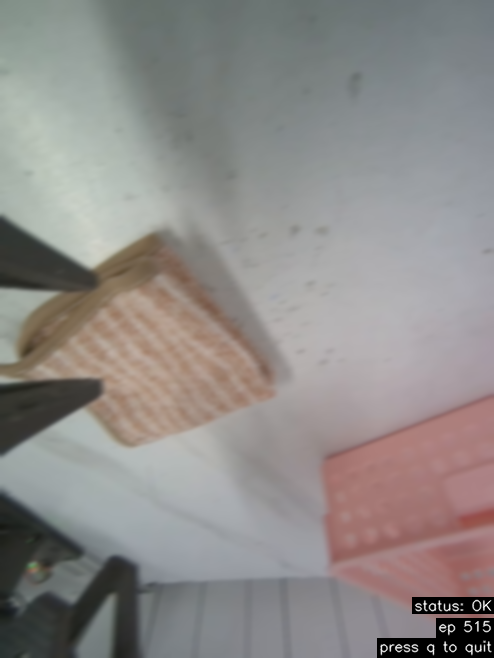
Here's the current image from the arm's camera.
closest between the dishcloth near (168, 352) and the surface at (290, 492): The dishcloth near (168, 352).
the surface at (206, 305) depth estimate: 16 centimetres.
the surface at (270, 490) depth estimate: 30 centimetres.
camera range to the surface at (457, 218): 13 centimetres.
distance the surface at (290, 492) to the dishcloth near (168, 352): 22 centimetres.
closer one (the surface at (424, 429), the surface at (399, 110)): The surface at (399, 110).
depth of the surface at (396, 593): 24 centimetres.
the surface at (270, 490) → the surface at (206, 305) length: 23 centimetres.
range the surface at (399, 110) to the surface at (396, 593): 34 centimetres.
